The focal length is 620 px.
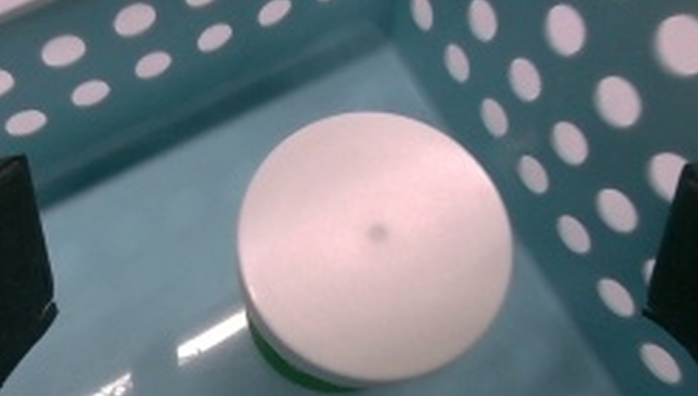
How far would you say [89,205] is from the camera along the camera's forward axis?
0.142 m

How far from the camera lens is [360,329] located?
0.084 meters

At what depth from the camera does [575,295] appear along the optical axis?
0.138 metres

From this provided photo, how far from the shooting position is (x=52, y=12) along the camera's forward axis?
4.20 inches

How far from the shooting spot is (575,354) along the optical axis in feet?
0.464

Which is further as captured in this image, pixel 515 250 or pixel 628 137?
pixel 515 250

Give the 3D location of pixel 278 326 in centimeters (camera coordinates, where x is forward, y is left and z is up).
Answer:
(8.3, 1.0, -1.8)

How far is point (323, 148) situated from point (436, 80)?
6.7 centimetres

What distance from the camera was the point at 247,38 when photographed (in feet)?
0.468

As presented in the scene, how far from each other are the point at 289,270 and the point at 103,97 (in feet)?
0.237

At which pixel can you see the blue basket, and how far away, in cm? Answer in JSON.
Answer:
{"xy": [589, 83], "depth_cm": 10.8}

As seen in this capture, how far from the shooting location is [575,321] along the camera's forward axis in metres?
0.142

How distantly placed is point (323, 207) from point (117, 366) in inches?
2.82

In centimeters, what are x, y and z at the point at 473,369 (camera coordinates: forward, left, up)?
(13.8, -2.8, -3.9)

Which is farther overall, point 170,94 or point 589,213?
point 170,94

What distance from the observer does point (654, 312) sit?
0.088 meters

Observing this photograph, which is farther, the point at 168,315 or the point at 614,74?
the point at 168,315

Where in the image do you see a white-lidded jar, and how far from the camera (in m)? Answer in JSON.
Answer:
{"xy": [374, 244], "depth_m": 0.088}
